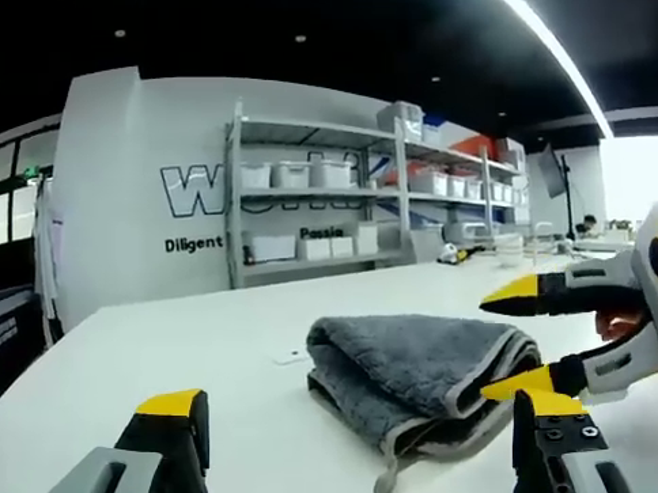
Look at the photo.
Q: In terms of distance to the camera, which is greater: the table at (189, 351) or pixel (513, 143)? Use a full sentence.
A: Between the table at (189, 351) and pixel (513, 143), the object deeper in the scene is pixel (513, 143).
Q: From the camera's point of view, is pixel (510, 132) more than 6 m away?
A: no
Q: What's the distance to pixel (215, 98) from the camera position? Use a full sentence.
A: By my estimate, pixel (215, 98) is 2.33 m from the camera.
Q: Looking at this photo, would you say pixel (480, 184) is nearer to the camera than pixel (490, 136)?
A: yes
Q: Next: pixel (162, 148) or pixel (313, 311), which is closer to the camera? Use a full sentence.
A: Depth-wise, of pixel (162, 148) and pixel (313, 311), the nearer is pixel (313, 311).
